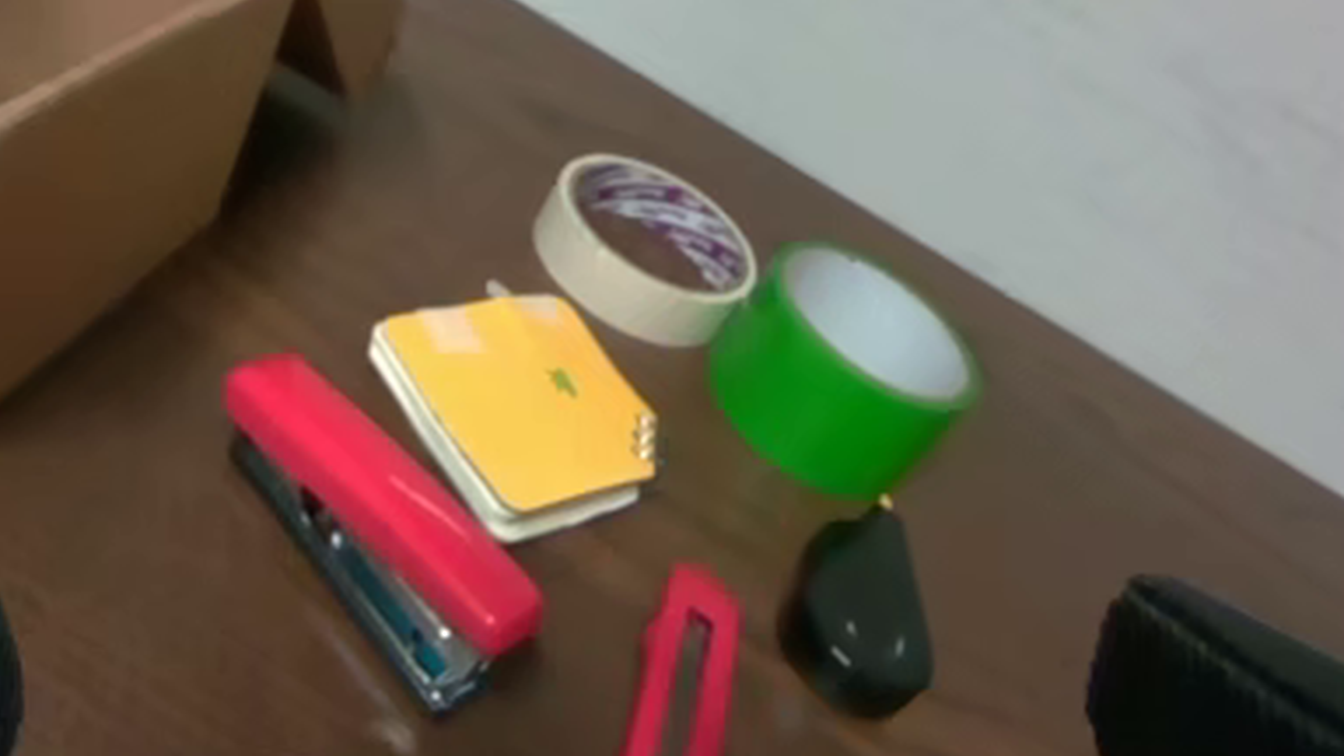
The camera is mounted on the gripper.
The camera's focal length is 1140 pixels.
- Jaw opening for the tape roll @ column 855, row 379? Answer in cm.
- 8.0 centimetres
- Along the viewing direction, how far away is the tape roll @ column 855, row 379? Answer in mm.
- 382 millimetres
